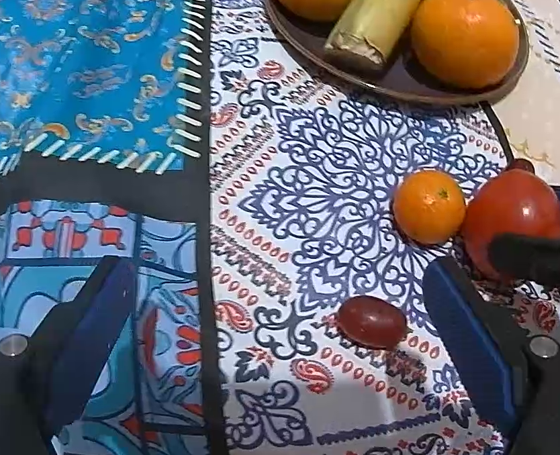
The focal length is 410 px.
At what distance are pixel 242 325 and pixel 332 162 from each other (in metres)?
0.092

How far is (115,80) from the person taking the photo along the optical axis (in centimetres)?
22.3

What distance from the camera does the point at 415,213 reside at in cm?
17.4

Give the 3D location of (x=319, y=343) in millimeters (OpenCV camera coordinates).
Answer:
(16, 48, 164)

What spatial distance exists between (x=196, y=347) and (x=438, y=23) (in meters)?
0.200

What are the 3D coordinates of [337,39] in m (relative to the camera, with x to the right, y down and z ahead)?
(0.030, -0.097, 0.198)

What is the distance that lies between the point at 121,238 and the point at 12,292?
2.31 inches

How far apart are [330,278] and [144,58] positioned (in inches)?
6.69

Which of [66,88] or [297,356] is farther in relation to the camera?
[66,88]

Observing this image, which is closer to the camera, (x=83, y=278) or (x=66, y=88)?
(x=83, y=278)

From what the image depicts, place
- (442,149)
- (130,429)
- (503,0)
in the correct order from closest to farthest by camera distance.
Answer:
1. (130,429)
2. (442,149)
3. (503,0)

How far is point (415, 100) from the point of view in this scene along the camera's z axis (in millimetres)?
207

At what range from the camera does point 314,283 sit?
176 millimetres

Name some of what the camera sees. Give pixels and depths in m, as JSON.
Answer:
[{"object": "grape", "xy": [371, 321], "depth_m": 0.154}]

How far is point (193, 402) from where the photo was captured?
0.140 metres

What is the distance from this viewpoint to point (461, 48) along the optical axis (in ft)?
0.632

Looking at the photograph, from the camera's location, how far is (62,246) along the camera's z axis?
0.162 metres

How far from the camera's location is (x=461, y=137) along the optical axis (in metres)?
0.216
